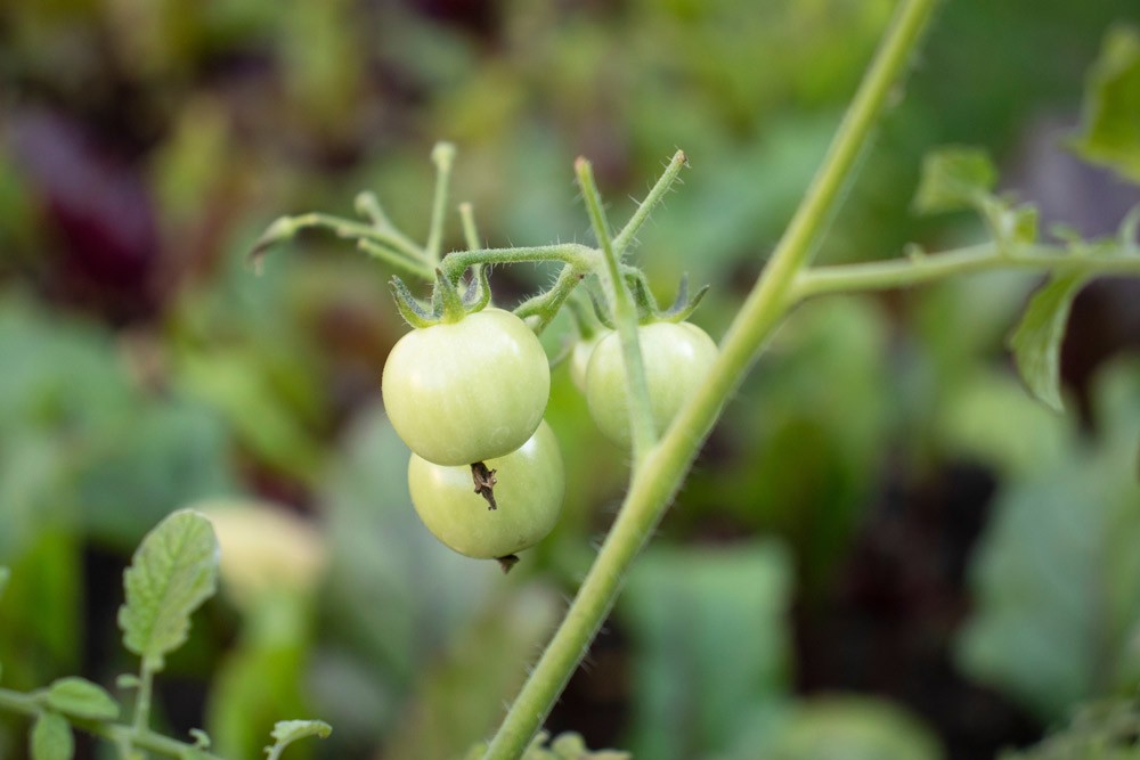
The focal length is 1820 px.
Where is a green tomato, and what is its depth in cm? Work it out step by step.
Pixel: (467, 387)
Edge pixels: (388, 416), (546, 359)
Apparent size = sqrt((546 - 388)**2 + (416 - 359)**2) = 168 px
True size ~ 2.9 cm
Depth = focal length * true size / apparent size = 1820 * 2.9 / 168 = 31.4 cm
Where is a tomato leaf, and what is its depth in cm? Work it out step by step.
Pixel: (168, 586)
Edge pixels: (143, 665), (195, 512)
Apparent size = sqrt((195 - 143)**2 + (665 - 512)**2) = 162 px
True size ~ 3.0 cm
Depth = focal length * true size / apparent size = 1820 * 3.0 / 162 = 33.7 cm
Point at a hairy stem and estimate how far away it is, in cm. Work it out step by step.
Pixel: (620, 318)
Edge pixels: (584, 158), (648, 450)
Apparent size = sqrt((648 - 584)**2 + (450 - 158)**2) = 299 px
True size ~ 5.1 cm
Depth = focal length * true size / apparent size = 1820 * 5.1 / 299 = 31.0 cm
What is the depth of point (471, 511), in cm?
32.2
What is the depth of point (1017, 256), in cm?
32.7
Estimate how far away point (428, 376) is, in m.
0.31
